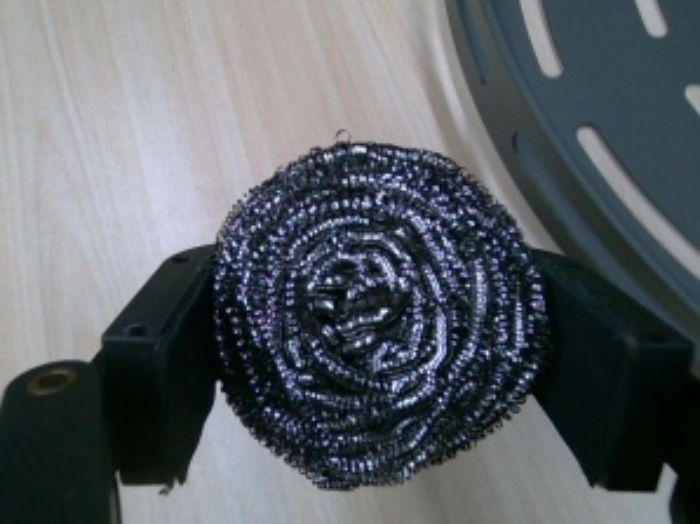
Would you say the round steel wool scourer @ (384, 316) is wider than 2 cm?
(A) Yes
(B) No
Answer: (A) Yes
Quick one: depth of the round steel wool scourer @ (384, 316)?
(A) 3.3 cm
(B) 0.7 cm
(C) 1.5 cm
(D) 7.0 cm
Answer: (D) 7.0 cm
